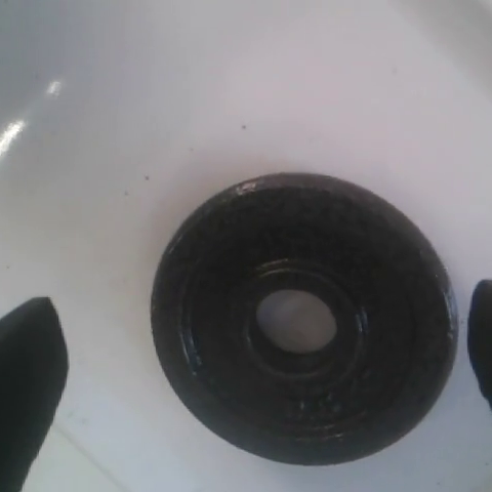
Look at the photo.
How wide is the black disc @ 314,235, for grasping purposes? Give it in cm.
The width across the black disc @ 314,235 works out to 8.8 cm.
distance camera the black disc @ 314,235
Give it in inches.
The black disc @ 314,235 has a depth from the camera of 5.6 in.
